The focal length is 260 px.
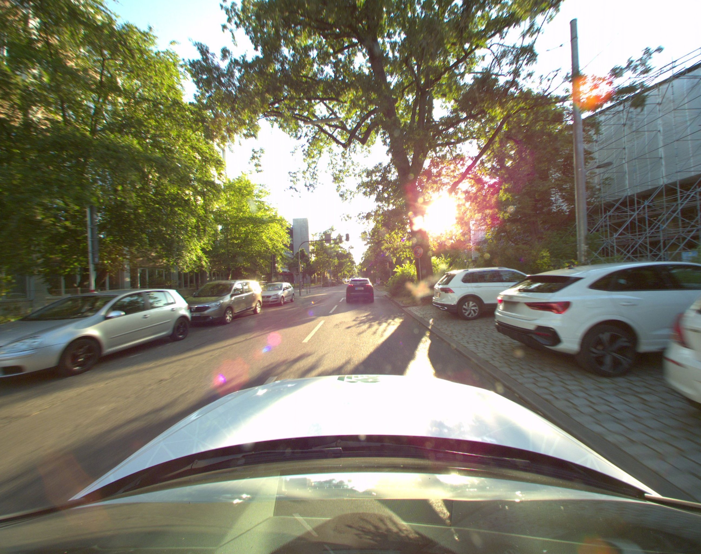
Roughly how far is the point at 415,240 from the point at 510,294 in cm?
947

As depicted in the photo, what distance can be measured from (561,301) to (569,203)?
2759cm

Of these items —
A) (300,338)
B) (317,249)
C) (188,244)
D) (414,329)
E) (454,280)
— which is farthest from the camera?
(317,249)

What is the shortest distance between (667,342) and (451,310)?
231 inches

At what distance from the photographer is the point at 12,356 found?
4.00 m

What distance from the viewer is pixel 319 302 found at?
18.1 metres

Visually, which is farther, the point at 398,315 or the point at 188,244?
the point at 188,244

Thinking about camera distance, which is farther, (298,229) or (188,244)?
(298,229)

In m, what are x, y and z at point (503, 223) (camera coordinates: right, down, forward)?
(15.75, -5.41, 27.79)

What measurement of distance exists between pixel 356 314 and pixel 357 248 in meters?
46.0

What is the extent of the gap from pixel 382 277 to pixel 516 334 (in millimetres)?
39088

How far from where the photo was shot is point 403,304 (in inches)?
546

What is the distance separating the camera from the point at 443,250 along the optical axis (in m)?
50.6

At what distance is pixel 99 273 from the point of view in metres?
13.3

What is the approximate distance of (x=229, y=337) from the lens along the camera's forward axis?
7387 millimetres

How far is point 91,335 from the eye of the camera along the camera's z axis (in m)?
4.87

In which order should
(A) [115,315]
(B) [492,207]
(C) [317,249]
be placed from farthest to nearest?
(C) [317,249], (B) [492,207], (A) [115,315]

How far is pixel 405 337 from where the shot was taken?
6717 mm

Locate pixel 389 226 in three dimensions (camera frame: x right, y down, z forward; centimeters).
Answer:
(152, -217, 1171)

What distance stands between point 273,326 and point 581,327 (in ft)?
26.0

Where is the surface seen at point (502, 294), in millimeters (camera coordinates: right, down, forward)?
(2728, 348, 4851)

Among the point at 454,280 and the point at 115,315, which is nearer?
the point at 115,315

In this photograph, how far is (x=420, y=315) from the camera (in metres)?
10.4
